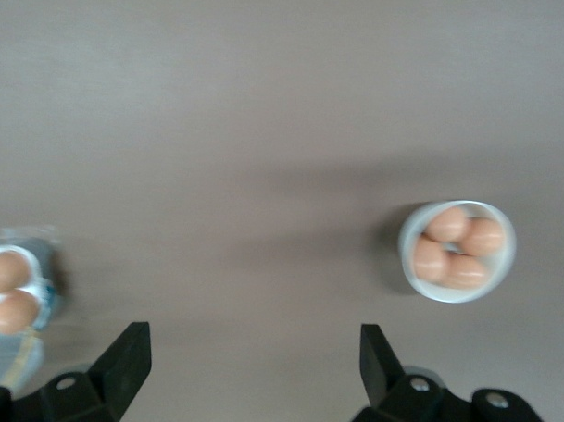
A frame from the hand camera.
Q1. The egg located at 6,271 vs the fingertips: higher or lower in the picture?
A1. higher

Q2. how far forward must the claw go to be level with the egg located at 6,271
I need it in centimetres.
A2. 18.6 centimeters

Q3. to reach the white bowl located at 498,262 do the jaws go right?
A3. yes

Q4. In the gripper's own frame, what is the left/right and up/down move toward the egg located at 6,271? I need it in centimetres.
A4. left by 25.9 centimeters / down by 3.1 centimeters

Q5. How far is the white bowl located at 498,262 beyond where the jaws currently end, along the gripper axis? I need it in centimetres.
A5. 23.4 centimeters

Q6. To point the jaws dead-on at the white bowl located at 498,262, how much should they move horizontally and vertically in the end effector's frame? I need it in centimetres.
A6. right by 25.8 centimeters / down by 3.7 centimeters

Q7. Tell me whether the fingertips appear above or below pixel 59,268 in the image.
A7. below

